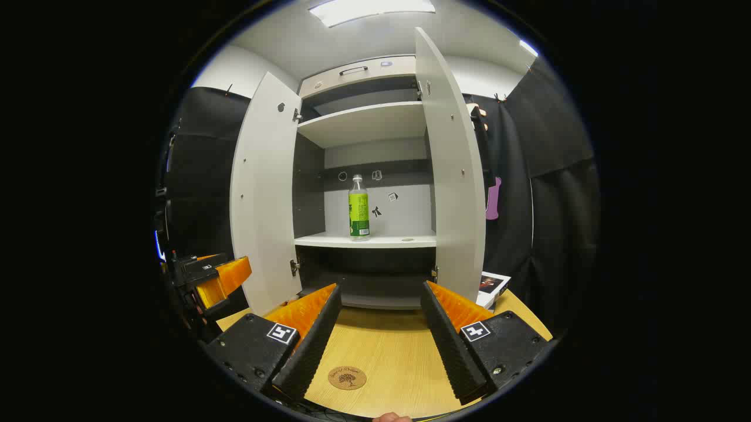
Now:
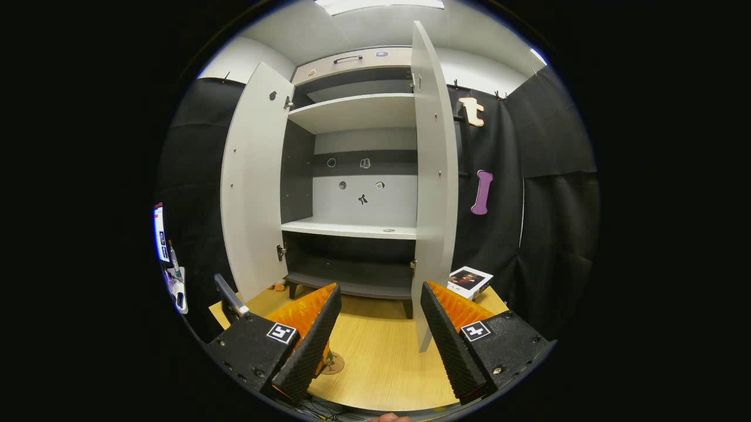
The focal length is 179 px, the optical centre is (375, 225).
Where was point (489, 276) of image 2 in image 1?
[507, 278]
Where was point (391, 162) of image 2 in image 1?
[403, 173]
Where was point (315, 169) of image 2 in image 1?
[326, 184]
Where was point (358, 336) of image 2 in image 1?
[379, 349]
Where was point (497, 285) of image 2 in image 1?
[514, 287]
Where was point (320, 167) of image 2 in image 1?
[331, 182]
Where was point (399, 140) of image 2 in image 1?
[410, 150]
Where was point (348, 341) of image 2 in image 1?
[369, 354]
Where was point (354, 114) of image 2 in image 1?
[362, 125]
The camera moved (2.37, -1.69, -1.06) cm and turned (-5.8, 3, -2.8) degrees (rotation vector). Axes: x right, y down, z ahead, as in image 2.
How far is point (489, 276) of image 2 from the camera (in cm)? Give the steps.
Match in image 1: (507, 278)
Lens distortion: too large to triangulate
Depth by eye ≈ 49.6 cm
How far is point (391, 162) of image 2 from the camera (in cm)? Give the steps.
Match in image 1: (403, 173)
Lens distortion: too large to triangulate
Depth by eye ≈ 70.3 cm
